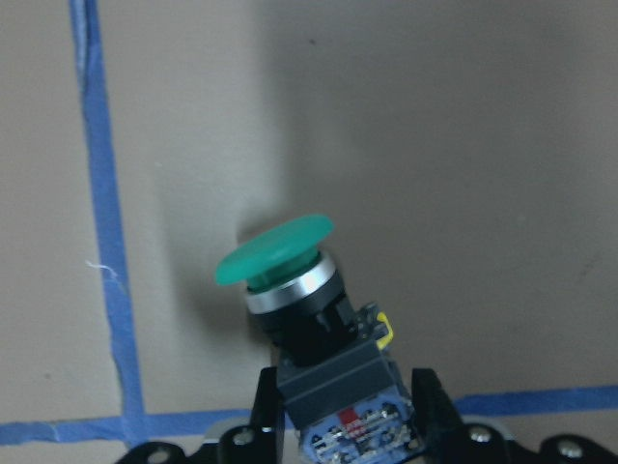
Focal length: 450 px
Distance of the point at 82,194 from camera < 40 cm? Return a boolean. True
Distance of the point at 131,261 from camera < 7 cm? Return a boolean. False
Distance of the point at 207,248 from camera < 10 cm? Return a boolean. False
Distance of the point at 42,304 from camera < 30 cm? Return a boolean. True
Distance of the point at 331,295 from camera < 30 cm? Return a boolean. True
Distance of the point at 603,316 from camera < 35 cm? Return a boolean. True
